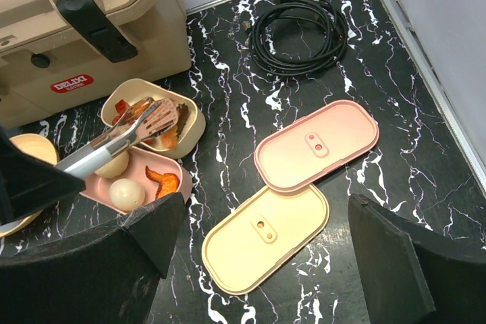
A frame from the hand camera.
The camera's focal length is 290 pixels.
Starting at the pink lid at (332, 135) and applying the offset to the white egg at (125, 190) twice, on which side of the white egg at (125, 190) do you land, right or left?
Left
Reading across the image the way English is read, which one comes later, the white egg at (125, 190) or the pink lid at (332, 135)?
The pink lid
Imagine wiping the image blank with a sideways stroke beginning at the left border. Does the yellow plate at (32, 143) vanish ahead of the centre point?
Yes
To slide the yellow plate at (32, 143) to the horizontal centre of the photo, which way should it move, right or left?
Right
